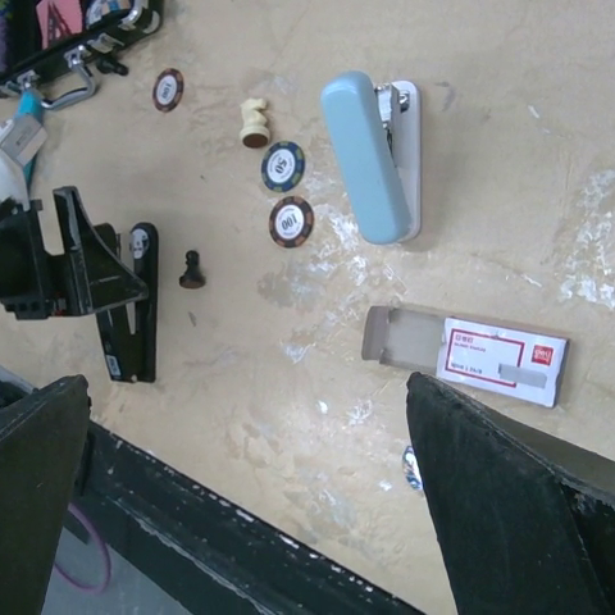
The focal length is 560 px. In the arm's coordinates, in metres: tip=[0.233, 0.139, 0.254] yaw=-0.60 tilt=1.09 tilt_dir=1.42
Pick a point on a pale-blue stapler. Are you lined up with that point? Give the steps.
Pale-blue stapler: pixel (372, 114)
Where the gripper would land, going straight down: (503, 391)
Offset right in the image ≈ -0.038 m
Offset up in the image ≈ 0.155 m
Image right, in the arm's axes = (cos(yaw), sin(yaw)) = (cos(-0.60), sin(-0.60)) = (0.825, -0.565)
Image up, in the arm's axes = (-sin(yaw), cos(yaw)) = (0.565, 0.825)
Move = offset right × image right + offset up × image up = -0.038 × (0.825, -0.565) + 0.155 × (0.565, 0.825) = (0.056, 0.149) m
Target = tip + move = (0.233, 0.139) + (0.056, 0.149) = (0.289, 0.288) m
Distance to move = √(0.056² + 0.149²) = 0.159 m
Lined up (within 0.02 m)? 0.159 ≥ 0.02, so no
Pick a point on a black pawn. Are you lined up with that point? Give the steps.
Black pawn: pixel (191, 281)
Where the gripper would land, going straight down: (503, 391)
Offset right in the image ≈ -0.243 m
Offset up in the image ≈ 0.092 m
Image right, in the arm's axes = (cos(yaw), sin(yaw)) = (cos(-0.60), sin(-0.60)) = (0.825, -0.565)
Image up, in the arm's axes = (-sin(yaw), cos(yaw)) = (0.565, 0.825)
Move = offset right × image right + offset up × image up = -0.243 × (0.825, -0.565) + 0.092 × (0.565, 0.825) = (-0.148, 0.213) m
Target = tip + move = (0.233, 0.139) + (-0.148, 0.213) = (0.085, 0.352) m
Distance to move = √((-0.148)² + 0.213²) = 0.259 m
Lined up (within 0.02 m)? 0.259 ≥ 0.02, so no
